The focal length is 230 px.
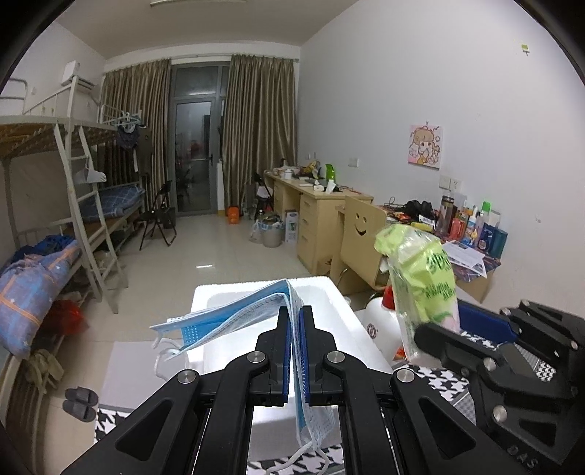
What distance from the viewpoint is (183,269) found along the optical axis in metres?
1.966

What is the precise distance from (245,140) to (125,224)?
2.117 metres

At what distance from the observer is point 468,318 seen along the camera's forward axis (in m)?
0.104

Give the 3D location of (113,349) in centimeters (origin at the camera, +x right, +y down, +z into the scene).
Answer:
(-34.7, 18.1, 29.8)

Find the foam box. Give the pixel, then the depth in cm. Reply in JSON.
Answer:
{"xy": [340, 322], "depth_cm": 22.7}

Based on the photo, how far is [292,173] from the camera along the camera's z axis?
2.584 m

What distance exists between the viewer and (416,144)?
4.242 ft

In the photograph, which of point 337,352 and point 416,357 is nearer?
point 337,352

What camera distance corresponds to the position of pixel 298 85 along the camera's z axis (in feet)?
9.679

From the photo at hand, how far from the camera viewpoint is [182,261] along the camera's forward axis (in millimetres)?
2114

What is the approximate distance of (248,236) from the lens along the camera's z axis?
2.769 m

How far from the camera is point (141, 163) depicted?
2379 millimetres

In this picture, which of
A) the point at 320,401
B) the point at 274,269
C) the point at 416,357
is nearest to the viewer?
the point at 320,401

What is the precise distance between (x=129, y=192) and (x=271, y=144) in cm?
225.8

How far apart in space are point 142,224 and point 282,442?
3492 mm

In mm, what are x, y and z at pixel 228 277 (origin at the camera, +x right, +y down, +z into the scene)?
(-583, 194, 1926)

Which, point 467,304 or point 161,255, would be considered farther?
point 161,255

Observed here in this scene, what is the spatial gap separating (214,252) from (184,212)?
1575 mm
